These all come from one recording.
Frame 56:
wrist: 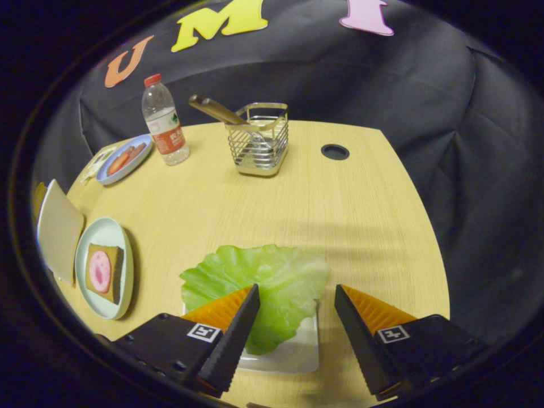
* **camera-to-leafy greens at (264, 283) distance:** 15.9 cm.
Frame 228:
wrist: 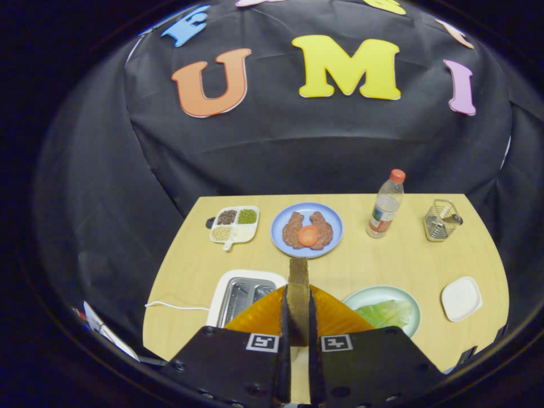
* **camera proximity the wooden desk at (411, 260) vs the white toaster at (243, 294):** The white toaster.
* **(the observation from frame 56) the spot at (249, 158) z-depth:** 27.4 cm.
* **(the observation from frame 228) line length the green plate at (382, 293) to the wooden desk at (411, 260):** 15.0 cm.
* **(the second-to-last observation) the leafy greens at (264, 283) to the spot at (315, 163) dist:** 24.3 cm.
